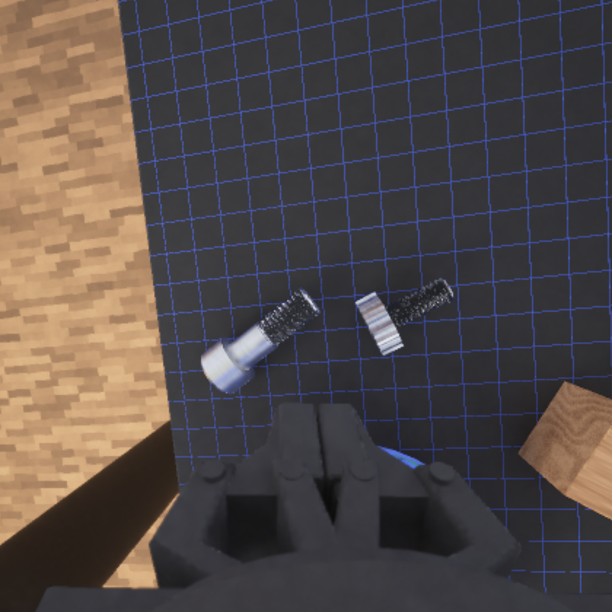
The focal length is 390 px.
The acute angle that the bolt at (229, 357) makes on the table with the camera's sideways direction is 38 degrees.
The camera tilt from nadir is 5 degrees.
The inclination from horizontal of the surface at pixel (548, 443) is 90 degrees.
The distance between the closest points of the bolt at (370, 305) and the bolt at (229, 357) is 0.6 inches.
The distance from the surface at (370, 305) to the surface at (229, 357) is 2.7 inches.
